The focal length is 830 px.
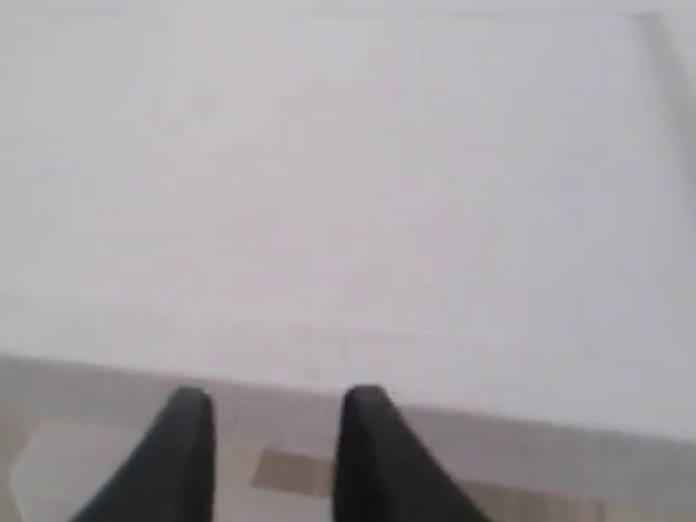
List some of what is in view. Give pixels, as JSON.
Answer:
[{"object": "clear drawer", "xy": [75, 478]}]

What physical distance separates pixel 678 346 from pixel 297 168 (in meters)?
0.12

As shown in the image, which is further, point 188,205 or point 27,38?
point 27,38

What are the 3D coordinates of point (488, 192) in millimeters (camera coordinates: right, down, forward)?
(38, -19, 231)

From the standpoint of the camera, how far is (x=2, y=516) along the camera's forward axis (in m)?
0.23

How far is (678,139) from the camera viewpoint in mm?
248

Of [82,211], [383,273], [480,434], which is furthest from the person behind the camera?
[82,211]

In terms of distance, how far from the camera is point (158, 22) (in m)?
0.37

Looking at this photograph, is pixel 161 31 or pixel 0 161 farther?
pixel 161 31

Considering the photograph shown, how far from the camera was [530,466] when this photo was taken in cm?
16.3

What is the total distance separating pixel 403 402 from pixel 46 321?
85mm

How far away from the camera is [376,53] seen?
0.32m

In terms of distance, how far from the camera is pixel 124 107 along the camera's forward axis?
293 millimetres

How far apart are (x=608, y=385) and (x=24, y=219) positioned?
160 mm

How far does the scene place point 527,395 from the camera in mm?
163

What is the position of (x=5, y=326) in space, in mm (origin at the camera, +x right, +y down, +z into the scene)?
(-78, 15, 187)

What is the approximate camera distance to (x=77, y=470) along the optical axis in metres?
0.21

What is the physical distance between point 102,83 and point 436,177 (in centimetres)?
14.6
